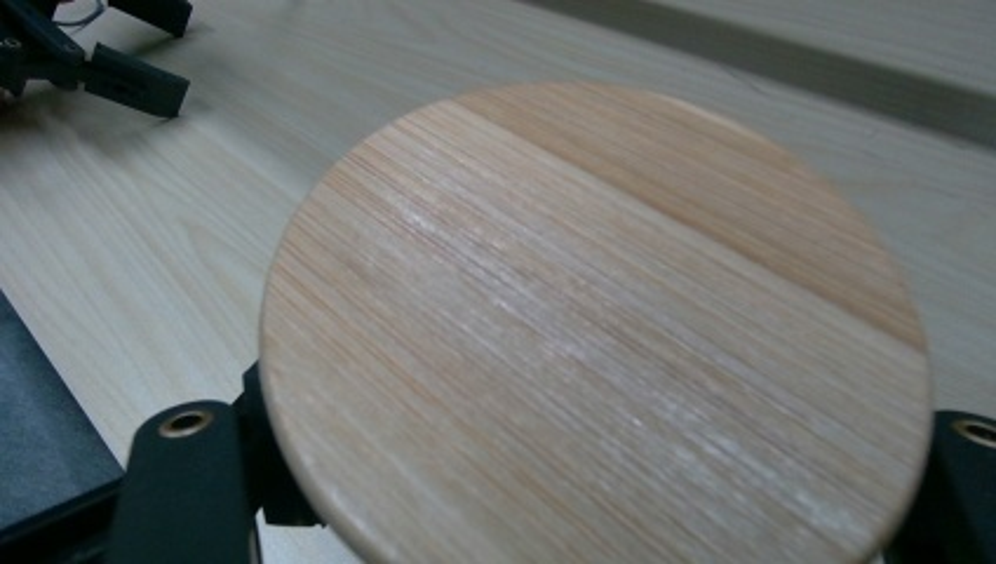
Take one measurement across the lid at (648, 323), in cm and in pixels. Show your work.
True size ≈ 9.0 cm
Endpoints: (261, 323), (919, 323)
Apparent size = 919 - 261 = 658 px
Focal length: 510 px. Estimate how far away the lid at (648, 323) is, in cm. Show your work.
Depth = focal length · true size / apparent size = 510 · 9.0 / 658 = 7.0 cm
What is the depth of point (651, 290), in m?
0.071
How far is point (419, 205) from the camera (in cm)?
8.1
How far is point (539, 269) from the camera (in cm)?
7.4
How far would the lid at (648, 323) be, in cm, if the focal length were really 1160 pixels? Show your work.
Depth = focal length · true size / apparent size = 1160 · 9.0 / 658 = 15.9 cm
